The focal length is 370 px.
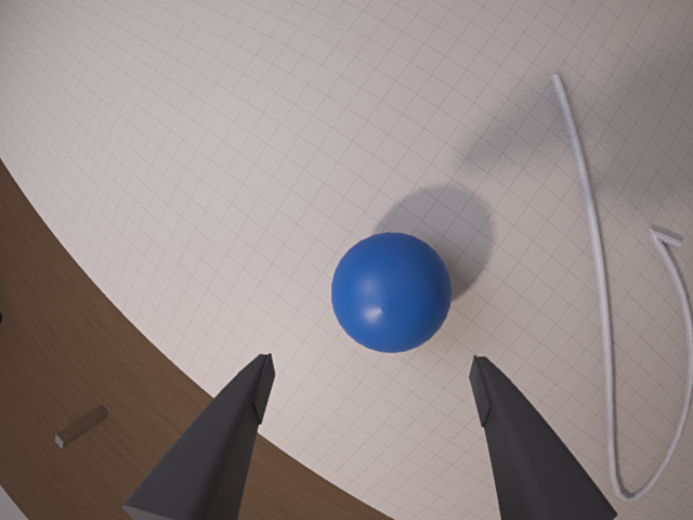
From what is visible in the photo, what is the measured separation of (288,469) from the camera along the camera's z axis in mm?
1272

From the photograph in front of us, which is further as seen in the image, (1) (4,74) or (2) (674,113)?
(1) (4,74)

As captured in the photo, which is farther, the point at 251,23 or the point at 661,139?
the point at 251,23

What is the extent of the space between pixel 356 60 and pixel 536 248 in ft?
0.563

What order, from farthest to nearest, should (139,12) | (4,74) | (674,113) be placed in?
(4,74), (139,12), (674,113)

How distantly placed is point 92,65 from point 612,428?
21.89 inches

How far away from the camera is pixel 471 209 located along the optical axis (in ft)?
0.739

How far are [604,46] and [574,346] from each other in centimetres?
21.4

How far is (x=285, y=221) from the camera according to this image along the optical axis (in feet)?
0.826

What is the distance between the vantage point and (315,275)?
253mm

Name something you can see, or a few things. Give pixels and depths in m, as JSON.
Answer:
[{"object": "ball", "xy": [391, 293], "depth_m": 0.175}]

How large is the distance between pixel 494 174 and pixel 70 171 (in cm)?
37.3

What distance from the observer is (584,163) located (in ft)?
0.652

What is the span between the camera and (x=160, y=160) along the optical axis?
26.7 cm

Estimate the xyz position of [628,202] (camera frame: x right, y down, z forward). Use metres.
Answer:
(0.190, -0.039, 0.200)

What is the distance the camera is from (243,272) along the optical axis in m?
0.264

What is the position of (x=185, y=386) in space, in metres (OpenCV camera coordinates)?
(-0.630, 0.489, 1.313)

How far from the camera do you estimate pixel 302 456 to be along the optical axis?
0.278m
